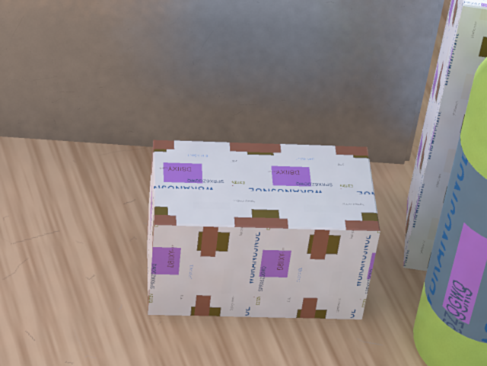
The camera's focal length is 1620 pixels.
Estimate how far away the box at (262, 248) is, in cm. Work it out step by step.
Physical size ≈ 9.8 cm
Edge pixels: (261, 317), (266, 144)
Size in the image = √((266 - 261)² + (317 - 144)²) = 173 px
Depth = focal length · physical size / size in the image = 1620 · 9.8 / 173 = 91.8 cm
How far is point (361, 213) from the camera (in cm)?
88.8
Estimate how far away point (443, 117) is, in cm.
88.1
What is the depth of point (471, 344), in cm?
87.7
